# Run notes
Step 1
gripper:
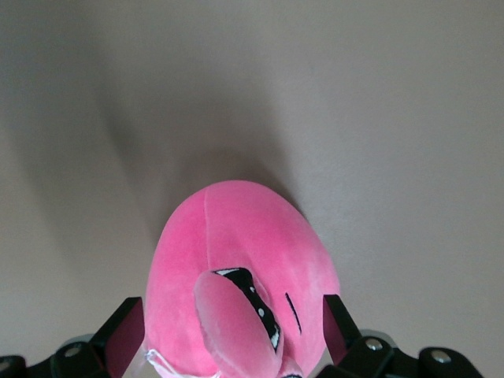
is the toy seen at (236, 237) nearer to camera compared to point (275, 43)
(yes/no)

Yes.

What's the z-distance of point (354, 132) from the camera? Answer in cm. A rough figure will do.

29

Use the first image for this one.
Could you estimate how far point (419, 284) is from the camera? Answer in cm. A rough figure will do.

31

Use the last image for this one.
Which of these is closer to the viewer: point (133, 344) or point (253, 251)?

point (133, 344)

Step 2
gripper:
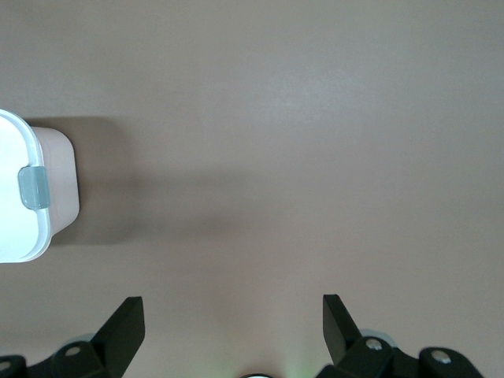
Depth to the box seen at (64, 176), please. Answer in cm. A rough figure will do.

54

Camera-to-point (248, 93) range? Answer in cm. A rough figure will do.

57

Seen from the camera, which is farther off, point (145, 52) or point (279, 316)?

point (279, 316)

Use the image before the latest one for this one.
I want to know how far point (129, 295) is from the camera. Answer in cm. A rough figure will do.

33

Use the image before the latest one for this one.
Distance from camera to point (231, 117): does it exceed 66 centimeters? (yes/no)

No.

